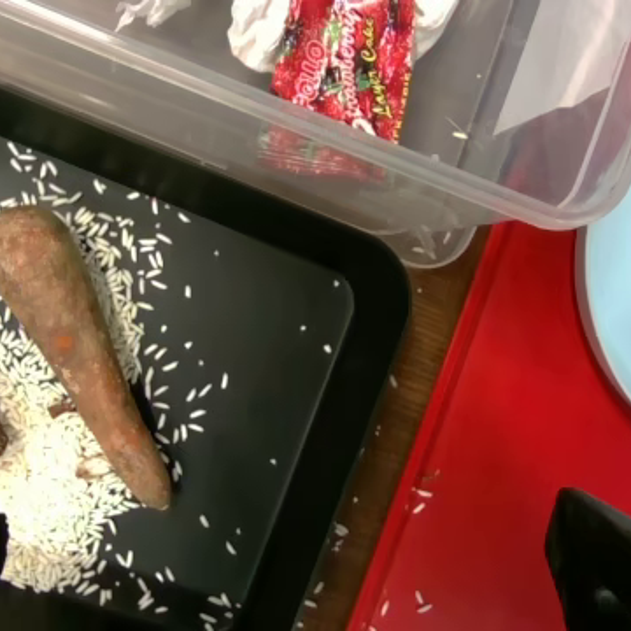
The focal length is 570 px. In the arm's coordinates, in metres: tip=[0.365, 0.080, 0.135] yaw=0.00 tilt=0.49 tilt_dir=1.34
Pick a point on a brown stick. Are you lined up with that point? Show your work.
Brown stick: at (74, 351)
Spot straight below the gripper: (231, 404)
Gap right in the image ≈ -0.057 m
Gap up in the image ≈ 0.023 m
Image right, in the arm's axes = (cos(yaw), sin(yaw)) = (cos(0.00), sin(0.00)) = (1.000, 0.000)
Image up, in the arm's axes = (-sin(yaw), cos(yaw)) = (0.000, 1.000)
Move = gap right * image right + gap up * image up = -0.057 * (1.000, 0.000) + 0.023 * (0.000, 1.000) = (-0.057, 0.023) m
Target = tip + move = (0.365, 0.080) + (-0.057, 0.023) = (0.308, 0.103) m
Length of the move = sqrt((-0.057)^2 + 0.023^2) = 0.061 m
Lined up (within 0.02 m)? 0.061 >= 0.02, so no
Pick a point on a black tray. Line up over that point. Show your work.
Black tray: at (276, 333)
Spot straight below the gripper: (231, 404)
Gap right in the image ≈ 0.019 m
Gap up in the image ≈ 0.030 m
Image right, in the arm's axes = (cos(yaw), sin(yaw)) = (cos(0.00), sin(0.00)) = (1.000, 0.000)
Image up, in the arm's axes = (-sin(yaw), cos(yaw)) = (0.000, 1.000)
Move = gap right * image right + gap up * image up = 0.019 * (1.000, 0.000) + 0.030 * (0.000, 1.000) = (0.019, 0.030) m
Target = tip + move = (0.365, 0.080) + (0.019, 0.030) = (0.384, 0.110) m
Length of the move = sqrt(0.019^2 + 0.030^2) = 0.036 m
Lined up before the move (within 0.02 m)? 0.036 >= 0.02, so no
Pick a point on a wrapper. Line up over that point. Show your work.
Wrapper: at (347, 51)
Spot straight below the gripper: (231, 404)
Gap right in the image ≈ 0.042 m
Gap up in the image ≈ 0.137 m
Image right, in the arm's axes = (cos(yaw), sin(yaw)) = (cos(0.00), sin(0.00)) = (1.000, 0.000)
Image up, in the arm's axes = (-sin(yaw), cos(yaw)) = (0.000, 1.000)
Move = gap right * image right + gap up * image up = 0.042 * (1.000, 0.000) + 0.137 * (0.000, 1.000) = (0.042, 0.137) m
Target = tip + move = (0.365, 0.080) + (0.042, 0.137) = (0.407, 0.217) m
Length of the move = sqrt(0.042^2 + 0.137^2) = 0.143 m
Lined up before the move (within 0.02 m)? 0.143 >= 0.02, so no
